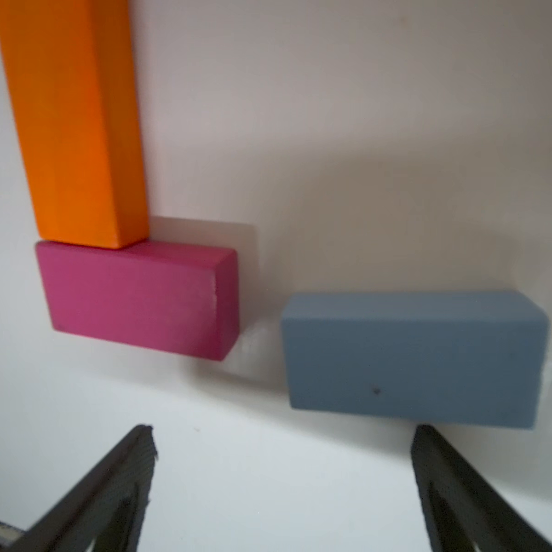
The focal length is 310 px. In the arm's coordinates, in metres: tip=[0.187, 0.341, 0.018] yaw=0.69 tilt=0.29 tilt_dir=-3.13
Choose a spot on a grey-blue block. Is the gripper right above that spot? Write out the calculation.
Grey-blue block: at (411, 358)
Going straight down, the gripper lands at: (288, 418)
Error right in the picture ≈ 0.034 m
Error up in the picture ≈ 0.036 m
Picture right, in the arm's axes = (cos(yaw), sin(yaw)) = (cos(0.69), sin(0.69)) = (0.771, 0.637)
Picture up, in the arm's axes = (-sin(yaw), cos(yaw)) = (-0.637, 0.771)
Move = error right × picture right + error up × picture up = 0.034 × (0.771, 0.637) + 0.036 × (-0.637, 0.771) = (0.003, 0.049) m
Target = tip + move = (0.187, 0.341) + (0.003, 0.049) = (0.190, 0.390) m
Length of the move = √(0.003² + 0.049²) = 0.049 m
Lined up (within 0.02 m)? 0.049 ≥ 0.02, so no
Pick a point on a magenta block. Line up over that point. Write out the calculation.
Magenta block: at (135, 299)
Going straight down, the gripper lands at: (288, 418)
Error right in the picture ≈ -0.045 m
Error up in the picture ≈ 0.043 m
Picture right, in the arm's axes = (cos(yaw), sin(yaw)) = (cos(0.69), sin(0.69)) = (0.771, 0.637)
Picture up, in the arm's axes = (-sin(yaw), cos(yaw)) = (-0.637, 0.771)
Move = error right × picture right + error up × picture up = -0.045 × (0.771, 0.637) + 0.043 × (-0.637, 0.771) = (-0.062, 0.004) m
Target = tip + move = (0.187, 0.341) + (-0.062, 0.004) = (0.125, 0.345) m
Length of the move = √((-0.062)² + 0.004²) = 0.062 m
Lined up before moving (within 0.02 m)? 0.062 ≥ 0.02, so no
